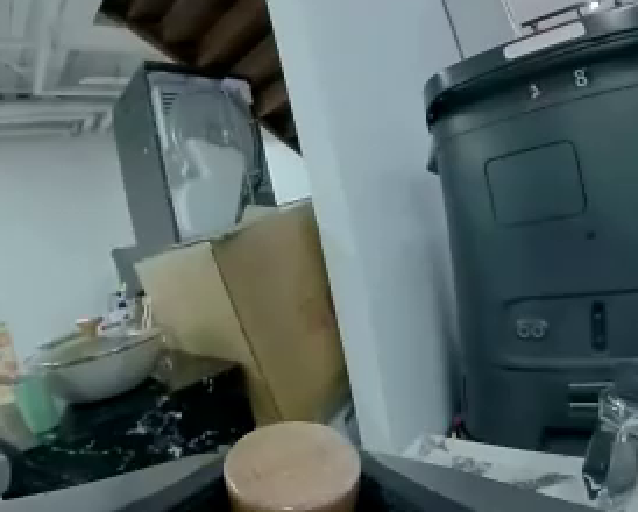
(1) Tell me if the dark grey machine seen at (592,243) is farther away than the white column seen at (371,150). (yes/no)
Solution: No
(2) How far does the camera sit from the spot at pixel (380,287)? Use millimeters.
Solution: 772 millimeters from the camera.
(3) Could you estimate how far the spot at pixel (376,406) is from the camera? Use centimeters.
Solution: It's about 76 centimeters away.
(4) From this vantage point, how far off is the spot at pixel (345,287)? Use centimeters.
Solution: It's roughly 76 centimeters from the lens.
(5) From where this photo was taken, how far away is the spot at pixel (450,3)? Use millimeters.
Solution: The depth is 1496 millimeters.
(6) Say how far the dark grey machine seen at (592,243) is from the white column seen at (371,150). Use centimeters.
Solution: Approximately 51 centimeters.
